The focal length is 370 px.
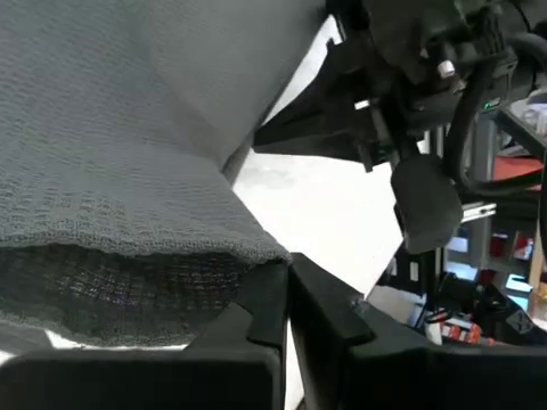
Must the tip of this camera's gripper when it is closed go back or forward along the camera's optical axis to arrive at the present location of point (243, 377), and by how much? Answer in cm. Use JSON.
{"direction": "back", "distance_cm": 7.5}

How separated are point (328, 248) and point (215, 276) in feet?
0.915

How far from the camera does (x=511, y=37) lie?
0.186 m

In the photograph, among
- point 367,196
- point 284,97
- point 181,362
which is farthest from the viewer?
point 367,196

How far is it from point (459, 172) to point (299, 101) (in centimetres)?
10.2

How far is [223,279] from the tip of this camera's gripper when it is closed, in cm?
2.0

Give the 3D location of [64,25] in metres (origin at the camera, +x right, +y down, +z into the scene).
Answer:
(-0.089, -0.076, 0.150)

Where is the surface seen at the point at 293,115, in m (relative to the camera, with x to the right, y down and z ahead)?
(0.012, -0.056, 0.233)

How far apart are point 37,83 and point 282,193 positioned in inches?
7.77

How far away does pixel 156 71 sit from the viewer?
0.622ft

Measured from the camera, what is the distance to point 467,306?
75.8 cm

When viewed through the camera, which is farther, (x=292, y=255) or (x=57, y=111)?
(x=57, y=111)

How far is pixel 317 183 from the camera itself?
351 millimetres

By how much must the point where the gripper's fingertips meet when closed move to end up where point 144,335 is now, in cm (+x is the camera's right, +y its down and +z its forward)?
(-4.5, 2.3, 0.8)

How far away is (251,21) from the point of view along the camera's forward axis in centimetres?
23.9

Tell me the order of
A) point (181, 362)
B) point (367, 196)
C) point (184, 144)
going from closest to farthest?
point (181, 362)
point (184, 144)
point (367, 196)

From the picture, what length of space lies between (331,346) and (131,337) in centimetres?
8.1

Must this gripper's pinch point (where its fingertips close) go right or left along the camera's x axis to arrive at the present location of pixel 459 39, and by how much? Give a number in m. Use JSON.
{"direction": "right", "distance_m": 0.078}

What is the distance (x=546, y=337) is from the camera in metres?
0.712

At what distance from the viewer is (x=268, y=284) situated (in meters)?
0.080

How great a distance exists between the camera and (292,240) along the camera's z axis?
329 mm

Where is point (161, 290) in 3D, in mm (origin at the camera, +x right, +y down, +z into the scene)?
(-38, 29, 121)

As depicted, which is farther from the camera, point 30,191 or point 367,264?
point 367,264

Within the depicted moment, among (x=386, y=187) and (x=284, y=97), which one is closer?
(x=284, y=97)

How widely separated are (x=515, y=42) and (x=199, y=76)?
6.35 inches

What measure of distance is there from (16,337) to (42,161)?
0.080 m

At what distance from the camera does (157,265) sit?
0.122 metres
